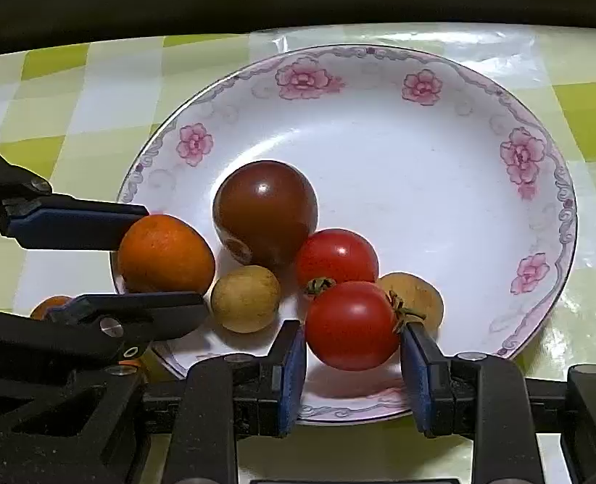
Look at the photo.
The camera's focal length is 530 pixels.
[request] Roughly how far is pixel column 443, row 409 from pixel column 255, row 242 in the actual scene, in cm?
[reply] 11.1 cm
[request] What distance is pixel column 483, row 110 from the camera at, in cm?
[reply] 22.6 cm
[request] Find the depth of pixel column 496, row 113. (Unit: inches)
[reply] 8.7 in
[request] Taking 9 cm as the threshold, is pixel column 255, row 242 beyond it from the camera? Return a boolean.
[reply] true
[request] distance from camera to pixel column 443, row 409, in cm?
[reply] 10.1 cm
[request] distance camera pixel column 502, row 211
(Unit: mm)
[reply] 210 mm
